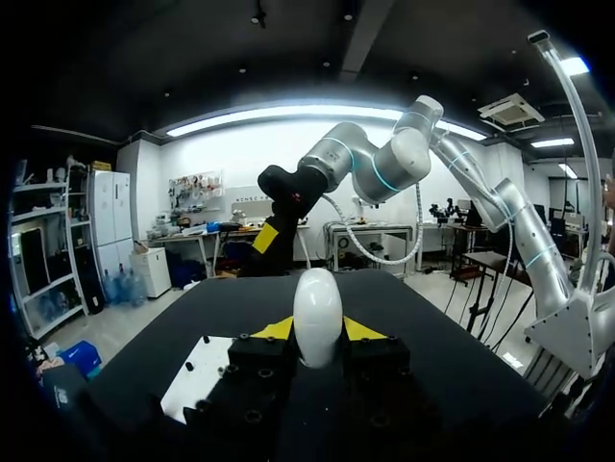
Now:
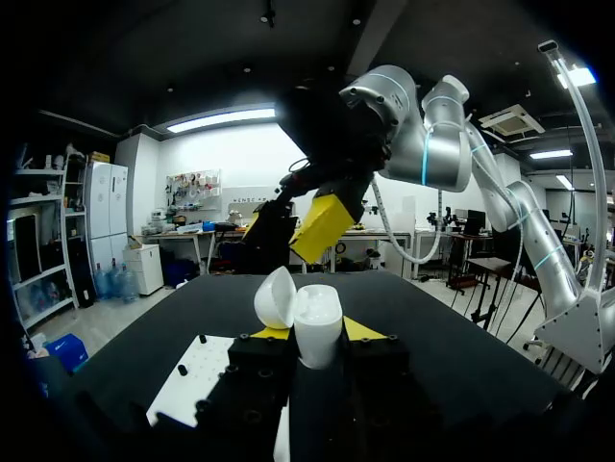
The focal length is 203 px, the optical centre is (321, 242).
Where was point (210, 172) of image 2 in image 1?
[212, 173]
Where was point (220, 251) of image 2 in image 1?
[225, 251]
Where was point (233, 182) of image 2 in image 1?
[236, 182]
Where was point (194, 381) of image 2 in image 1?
[199, 377]
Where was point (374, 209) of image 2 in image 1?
[375, 203]
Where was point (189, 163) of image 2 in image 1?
[191, 165]
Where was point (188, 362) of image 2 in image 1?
[195, 359]
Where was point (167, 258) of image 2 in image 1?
[174, 260]
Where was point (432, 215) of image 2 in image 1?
[434, 206]
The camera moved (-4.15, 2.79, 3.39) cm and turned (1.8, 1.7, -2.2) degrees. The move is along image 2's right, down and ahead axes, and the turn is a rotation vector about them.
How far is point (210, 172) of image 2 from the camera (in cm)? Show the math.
In image 1: (212, 173)
Lens distortion: too large to triangulate
Depth ≈ 282.4 cm
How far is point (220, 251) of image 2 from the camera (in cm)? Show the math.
In image 1: (225, 251)
Lens distortion: too large to triangulate
Depth ≈ 251.9 cm
